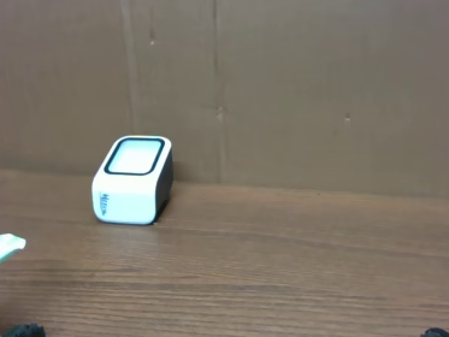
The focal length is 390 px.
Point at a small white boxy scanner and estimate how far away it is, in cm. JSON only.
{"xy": [134, 176], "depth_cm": 52.0}
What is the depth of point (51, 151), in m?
0.713
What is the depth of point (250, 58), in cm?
56.3
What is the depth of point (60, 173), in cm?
72.1
